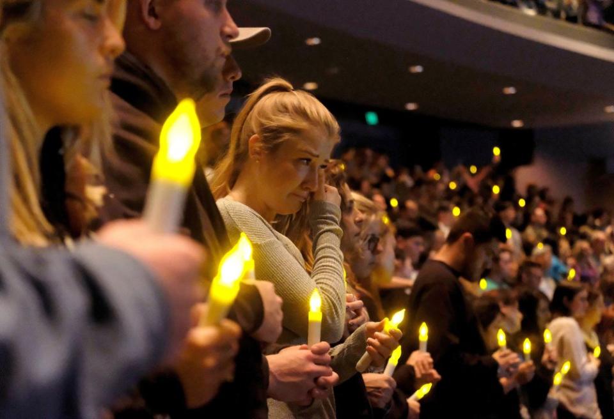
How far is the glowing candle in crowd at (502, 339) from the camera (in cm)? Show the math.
Opposite edges: (500, 328), (502, 348)
Physical size: about 8.1 cm
Size in the image = sqrt((502 - 500)^2 + (348 - 328)^2) = 20 px
Focal length: about 890 px
Depth = focal length * physical size / size in the image = 890 * 8.1 / 20 = 360.4 cm
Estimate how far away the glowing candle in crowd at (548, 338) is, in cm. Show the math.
Opposite edges: (546, 328), (549, 345)
Physical size: about 7.9 cm
Size in the image = sqrt((549 - 546)^2 + (345 - 328)^2) = 17 px
Depth = focal length * physical size / size in the image = 890 * 7.9 / 17 = 413.6 cm
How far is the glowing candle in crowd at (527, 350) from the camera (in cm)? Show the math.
Opposite edges: (527, 337), (525, 360)
Physical size: about 9.5 cm
Size in the image = sqrt((527 - 525)^2 + (360 - 337)^2) = 23 px
Depth = focal length * physical size / size in the image = 890 * 9.5 / 23 = 367.6 cm
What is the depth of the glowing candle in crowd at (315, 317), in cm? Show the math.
Opposite edges: (315, 288), (313, 345)
Physical size: about 8.5 cm
Size in the image = sqrt((315 - 313)^2 + (345 - 288)^2) = 57 px
Depth = focal length * physical size / size in the image = 890 * 8.5 / 57 = 132.7 cm
